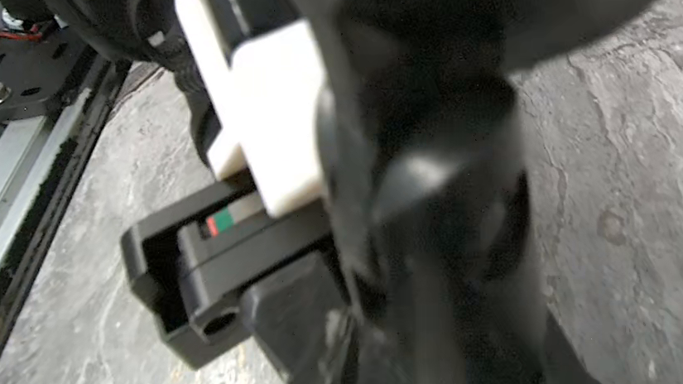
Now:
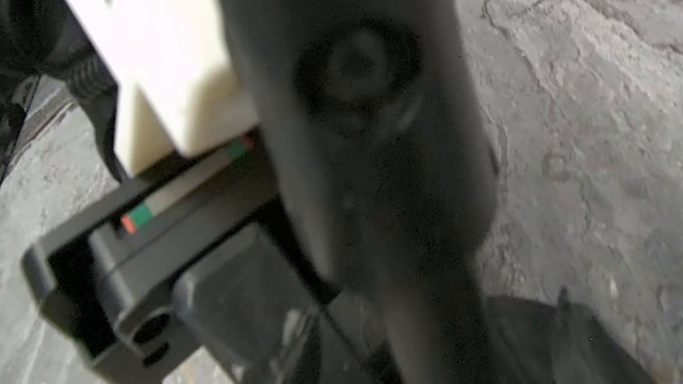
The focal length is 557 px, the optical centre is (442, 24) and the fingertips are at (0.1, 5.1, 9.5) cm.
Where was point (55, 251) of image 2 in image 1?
[149, 236]
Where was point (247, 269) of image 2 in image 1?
[304, 294]
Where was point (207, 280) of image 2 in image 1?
[270, 297]
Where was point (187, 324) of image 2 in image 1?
[249, 330]
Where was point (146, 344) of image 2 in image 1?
[212, 335]
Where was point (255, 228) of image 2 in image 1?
[316, 256]
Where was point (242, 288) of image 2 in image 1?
[299, 310]
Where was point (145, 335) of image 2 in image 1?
[212, 328]
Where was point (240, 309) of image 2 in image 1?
[295, 329]
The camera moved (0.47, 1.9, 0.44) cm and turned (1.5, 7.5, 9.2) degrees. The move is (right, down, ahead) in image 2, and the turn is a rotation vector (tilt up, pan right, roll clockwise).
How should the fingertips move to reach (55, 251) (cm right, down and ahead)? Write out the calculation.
Match in image 1: (149, 236)
Lens distortion: small
With the camera's turn undone = (149, 236) rotated by (-1.5, -7.5, -9.2) degrees = (88, 325)
Parallax in y = 325 - 251 = 74 px
Pixels from centre = 325 - 24 = 301 px
Depth = (focal length * move down - pixels from centre * move ahead) / parallax = (557 * 1.9 - 301 * 0.44) / 74 = (1058.3 - 132.44) / 74 = 925.86 / 74 = 12.5 cm
Right of the camera ≈ -8.7 cm
Down from the camera ≈ 4.8 cm
From the fingertips = (right, down, depth) - fingertips = (-8.7, 4.8, 12.5) - (0.1, 5.1, 9.5) = (-8.8, -0.3, 3.0) cm
Between the fingers? no
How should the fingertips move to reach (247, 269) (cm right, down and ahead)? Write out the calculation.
Match in image 1: (304, 294)
Lens distortion: small
With the camera's turn undone = (304, 294) rotated by (-1.5, -7.5, -9.2) degrees = (271, 348)
Parallax in y = 348 - 269 = 79 px
Pixels from centre = 348 - 24 = 324 px
Depth = (focal length * move down - pixels from centre * move ahead) / parallax = (557 * 1.9 - 324 * 0.44) / 79 = (1058.3 - 142.56) / 79 = 915.74 / 79 = 11.6 cm
Right of the camera ≈ -4.1 cm
Down from the camera ≈ 4.8 cm
From the fingertips = (right, down, depth) - fingertips = (-4.1, 4.8, 11.6) - (0.1, 5.1, 9.5) = (-4.2, -0.3, 2.1) cm
Between the fingers? no
